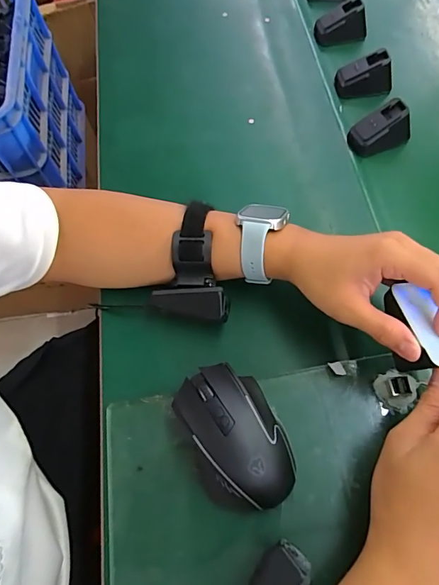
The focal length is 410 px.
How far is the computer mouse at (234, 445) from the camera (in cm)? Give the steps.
Edge pixels: (199, 369), (283, 501)
True span ~ 12.6 cm
Span in the image = sqrt((283 - 199)**2 + (501 - 369)**2) = 156 px
Distance from the camera = focal length * true span / span in the image = 410 * 12.6 / 156 = 33.1 cm
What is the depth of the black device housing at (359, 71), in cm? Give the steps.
Edge pixels: (335, 75), (391, 75)
True span ~ 7.2 cm
Span in the image = 391 - 335 = 56 px
Distance from the camera = focal length * true span / span in the image = 410 * 7.2 / 56 = 52.7 cm
